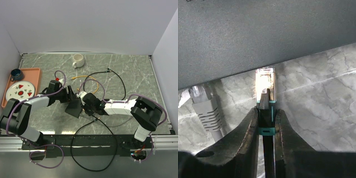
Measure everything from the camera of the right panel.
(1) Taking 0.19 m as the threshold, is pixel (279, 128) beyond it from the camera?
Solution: nope
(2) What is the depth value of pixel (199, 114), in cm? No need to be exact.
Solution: 15
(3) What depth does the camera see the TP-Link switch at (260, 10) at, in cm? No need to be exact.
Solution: 11
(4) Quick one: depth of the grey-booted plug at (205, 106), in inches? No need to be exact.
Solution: 6
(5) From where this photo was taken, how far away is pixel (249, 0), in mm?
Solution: 113
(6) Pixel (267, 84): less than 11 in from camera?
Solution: yep
